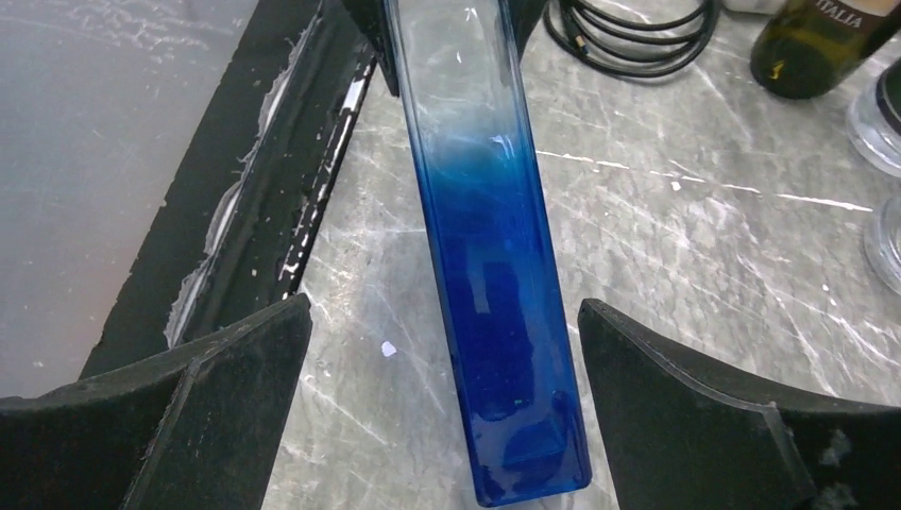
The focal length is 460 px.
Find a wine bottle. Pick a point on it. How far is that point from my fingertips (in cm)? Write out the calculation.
Where the fingertips would meet: at (440, 311), depth ≈ 14.9 cm
Wine bottle: at (494, 287), depth ≈ 21.9 cm
Ahead = object depth − fingertip depth = 21.9 − 14.9 = 7.0 cm
Right of the fingertips ≈ 2.3 cm
Down from the fingertips ≈ -0.2 cm
Distance = √(ahead² + right² + down²) = √(7.0² + 2.3² + (-0.2)²) = 7.4 cm
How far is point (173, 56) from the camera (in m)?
0.393
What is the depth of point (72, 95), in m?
0.379
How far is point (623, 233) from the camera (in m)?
0.335
